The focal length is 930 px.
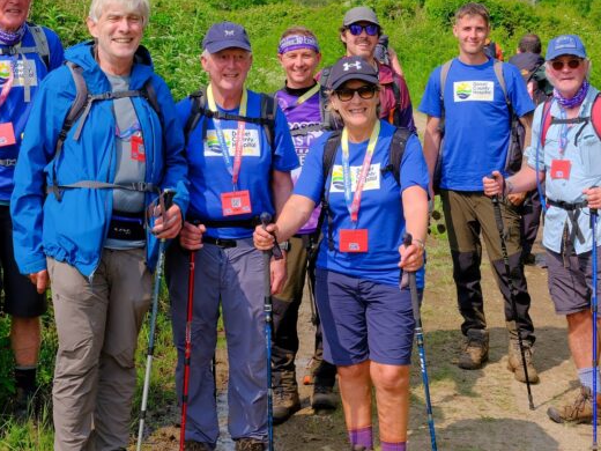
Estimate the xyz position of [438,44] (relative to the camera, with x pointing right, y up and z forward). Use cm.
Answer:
(372, 487, 2494)

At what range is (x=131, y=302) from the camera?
449 cm

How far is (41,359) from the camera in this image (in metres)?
5.92

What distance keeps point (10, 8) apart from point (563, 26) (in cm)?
2663

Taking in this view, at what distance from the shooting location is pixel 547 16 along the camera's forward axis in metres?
29.5

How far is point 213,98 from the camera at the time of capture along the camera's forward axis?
4.87 metres

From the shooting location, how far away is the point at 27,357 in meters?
5.38

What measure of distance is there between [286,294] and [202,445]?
126cm

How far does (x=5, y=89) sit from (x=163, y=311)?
2.73 metres

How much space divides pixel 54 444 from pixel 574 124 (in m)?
3.42

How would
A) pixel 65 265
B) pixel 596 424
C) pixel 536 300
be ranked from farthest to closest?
pixel 536 300
pixel 596 424
pixel 65 265

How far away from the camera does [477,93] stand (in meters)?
6.47

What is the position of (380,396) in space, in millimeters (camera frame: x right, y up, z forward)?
(404, -856, 4682)

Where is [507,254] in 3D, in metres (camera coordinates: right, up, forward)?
(1.46, -0.21, 6.52)

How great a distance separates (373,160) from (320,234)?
532 mm

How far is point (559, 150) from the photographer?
18.4 feet

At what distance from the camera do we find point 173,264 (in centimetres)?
495

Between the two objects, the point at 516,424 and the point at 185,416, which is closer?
the point at 185,416

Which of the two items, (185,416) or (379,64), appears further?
(379,64)

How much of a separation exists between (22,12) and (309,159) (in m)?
1.75

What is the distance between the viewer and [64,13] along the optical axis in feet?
26.8

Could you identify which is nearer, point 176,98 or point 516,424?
point 516,424

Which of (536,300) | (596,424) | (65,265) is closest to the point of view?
(65,265)
